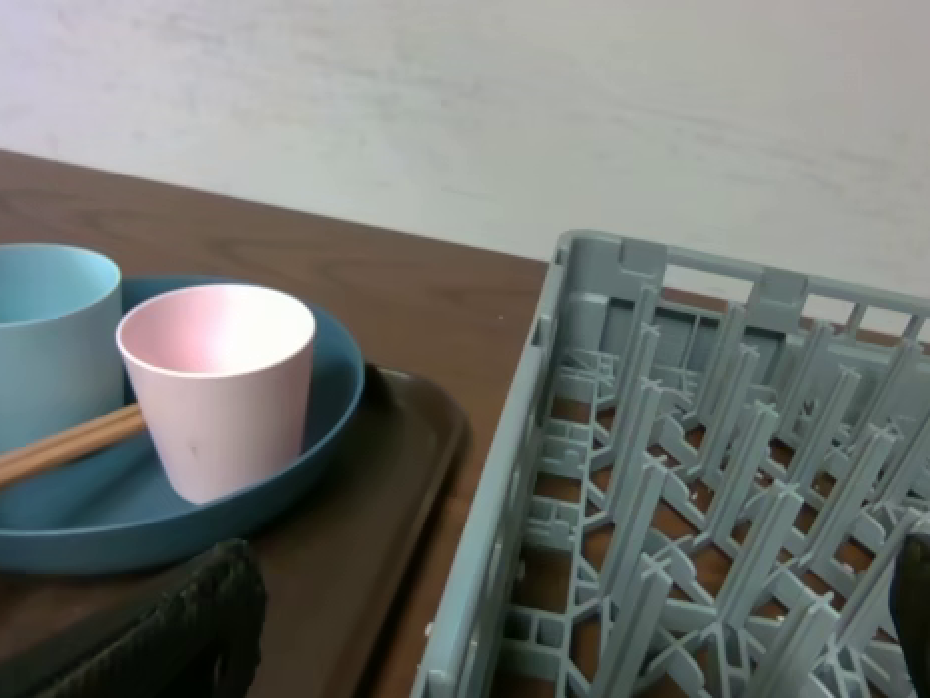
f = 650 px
**To drag the light-blue cup at (24, 298) away from the centre of the photo, which way should it be pulled, left or right?**
Left.

**Splitting the photo into two halves along a vertical line through the gripper, is the light-blue cup at (24, 298) found in the left or right part?**
Left.

**When listing objects in order starting from the image's right edge, does the pink cup at (216, 340) come before or after the gripper?**
After.

**Should a planner that only sees the right half of the picture be able to grasp the dark-blue plate at (110, 539)?**
No.

**Relative to the pink cup at (216, 340), which way, left or right in the camera view, is the gripper's sideways misalignment?**
Right.

**Of left or right, which half of the picture contains the part of the dark-blue plate at (110, 539)?**
Left.

